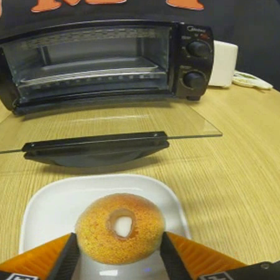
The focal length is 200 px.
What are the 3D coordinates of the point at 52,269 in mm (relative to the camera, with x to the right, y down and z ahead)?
(-45, 76, 78)

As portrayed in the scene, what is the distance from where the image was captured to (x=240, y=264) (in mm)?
80

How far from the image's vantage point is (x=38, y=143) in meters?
0.180

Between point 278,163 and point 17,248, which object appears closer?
point 17,248

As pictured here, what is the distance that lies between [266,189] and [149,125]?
19.1cm

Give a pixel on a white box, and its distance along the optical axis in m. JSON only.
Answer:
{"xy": [223, 63], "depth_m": 0.426}

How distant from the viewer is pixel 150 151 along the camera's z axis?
0.670ft

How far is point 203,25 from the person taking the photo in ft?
0.833

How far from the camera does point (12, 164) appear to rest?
0.732 ft

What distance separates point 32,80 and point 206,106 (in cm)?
31.7

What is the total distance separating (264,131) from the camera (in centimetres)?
31.8

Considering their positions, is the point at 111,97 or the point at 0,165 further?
the point at 111,97

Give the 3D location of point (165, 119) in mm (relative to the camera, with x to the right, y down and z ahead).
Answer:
(40, -37, 314)

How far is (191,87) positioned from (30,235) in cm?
33.9

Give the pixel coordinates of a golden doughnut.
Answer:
(119, 228)

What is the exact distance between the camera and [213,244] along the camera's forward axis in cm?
15.1

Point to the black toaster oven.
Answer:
[98, 63]

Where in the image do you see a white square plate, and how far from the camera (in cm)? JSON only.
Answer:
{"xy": [52, 209], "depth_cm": 17.0}

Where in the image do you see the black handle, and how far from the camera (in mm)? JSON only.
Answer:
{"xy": [96, 147], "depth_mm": 189}

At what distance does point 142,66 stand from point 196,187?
252 millimetres

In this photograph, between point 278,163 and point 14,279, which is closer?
point 14,279

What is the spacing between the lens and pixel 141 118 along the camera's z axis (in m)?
0.317
